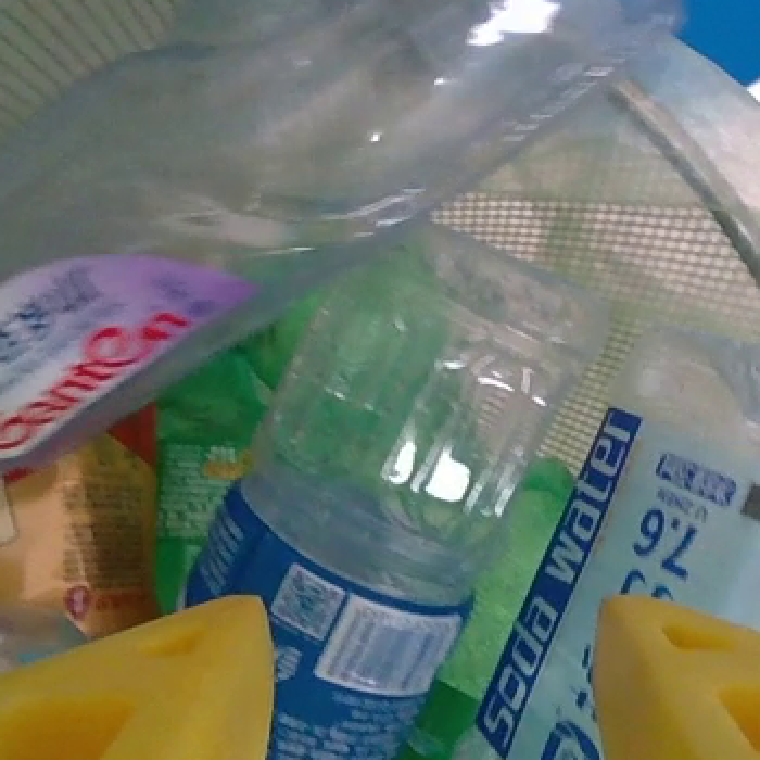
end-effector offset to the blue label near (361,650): left by 1 cm, down by 6 cm, forward by 5 cm
